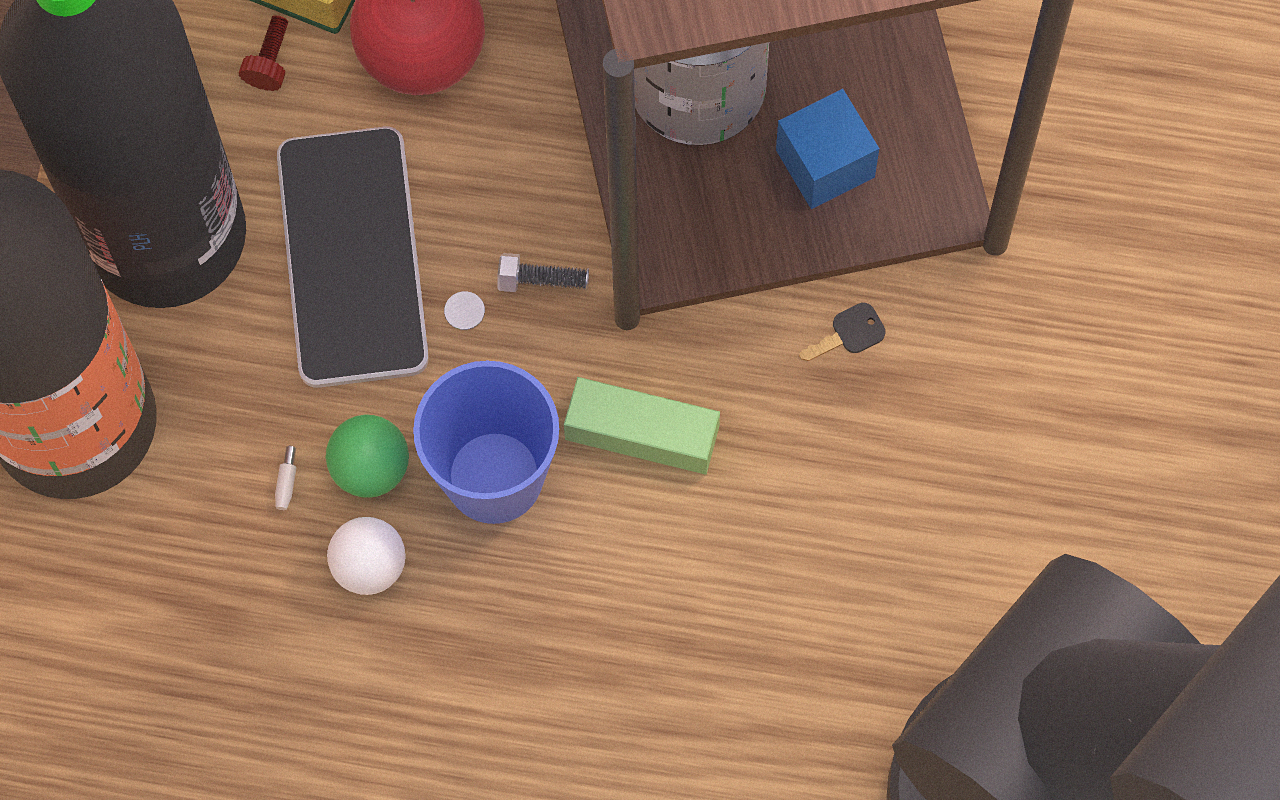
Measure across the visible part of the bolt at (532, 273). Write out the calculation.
Actual size ≈ 4.8 cm
Edges: (498, 271), (588, 278)
Size in pixels = √((588 − 498)² + (278 − 271)²) = 90 px
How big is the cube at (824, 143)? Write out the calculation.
Actual size ≈ 5.1 cm
Edges: (806, 107), (848, 190)
Size in pixels = √((848 − 806)² + (190 − 107)²) = 93 px
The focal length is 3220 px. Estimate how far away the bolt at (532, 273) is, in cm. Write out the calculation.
Distance from the camera = focal length × actual size ÷ size in pixels = 3220 × 4.8 ÷ 90 = 171.7 cm
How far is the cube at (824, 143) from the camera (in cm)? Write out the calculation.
Distance from the camera = focal length × actual size ÷ size in pixels = 3220 × 5.1 ÷ 93 = 176.6 cm
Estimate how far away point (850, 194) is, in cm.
171.8
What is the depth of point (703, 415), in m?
1.661
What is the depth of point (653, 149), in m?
1.728
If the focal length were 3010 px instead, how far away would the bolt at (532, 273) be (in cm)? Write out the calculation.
Distance from the camera = focal length × actual size ÷ size in pixels = 3010 × 4.8 ÷ 90 = 160.5 cm
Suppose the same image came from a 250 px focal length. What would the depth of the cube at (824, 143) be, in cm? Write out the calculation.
Distance from the camera = focal length × actual size ÷ size in pixels = 250 × 5.1 ÷ 93 = 13.7 cm
